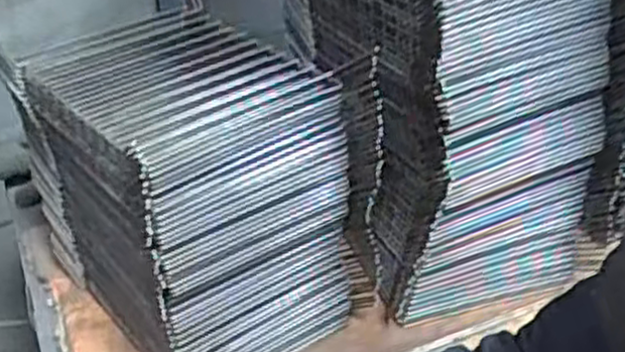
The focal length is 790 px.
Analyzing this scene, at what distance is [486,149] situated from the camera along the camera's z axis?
727 mm

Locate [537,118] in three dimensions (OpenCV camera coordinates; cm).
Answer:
(20.5, -5.2, 74.5)

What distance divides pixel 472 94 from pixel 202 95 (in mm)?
234

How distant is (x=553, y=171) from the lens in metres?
0.784

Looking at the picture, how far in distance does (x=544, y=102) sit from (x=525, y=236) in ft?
0.462

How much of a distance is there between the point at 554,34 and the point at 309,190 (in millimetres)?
265

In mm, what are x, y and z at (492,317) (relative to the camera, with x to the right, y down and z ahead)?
(181, 143, 805)

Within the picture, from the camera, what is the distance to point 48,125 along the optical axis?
2.282 feet

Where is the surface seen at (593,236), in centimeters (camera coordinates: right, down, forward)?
(28.6, 6.3, 82.7)

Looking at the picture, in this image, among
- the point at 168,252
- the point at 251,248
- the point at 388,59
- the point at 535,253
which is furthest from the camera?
the point at 535,253

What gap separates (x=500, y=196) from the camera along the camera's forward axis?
2.508ft

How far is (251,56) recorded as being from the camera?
0.704 metres

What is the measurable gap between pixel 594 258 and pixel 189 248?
44.7cm

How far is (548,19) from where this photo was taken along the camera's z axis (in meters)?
0.725

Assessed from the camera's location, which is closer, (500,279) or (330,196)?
(330,196)

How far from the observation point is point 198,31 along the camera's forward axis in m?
0.757

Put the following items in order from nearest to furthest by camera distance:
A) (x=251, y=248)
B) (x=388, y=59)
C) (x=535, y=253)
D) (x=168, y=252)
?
(x=168, y=252) < (x=251, y=248) < (x=388, y=59) < (x=535, y=253)

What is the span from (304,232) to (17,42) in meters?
1.054

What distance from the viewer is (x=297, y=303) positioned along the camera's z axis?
0.734m

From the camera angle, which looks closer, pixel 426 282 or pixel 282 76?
pixel 282 76

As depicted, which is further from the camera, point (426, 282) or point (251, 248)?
point (426, 282)

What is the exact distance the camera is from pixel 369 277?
0.781 m

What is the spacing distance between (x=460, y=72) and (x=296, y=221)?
188 mm
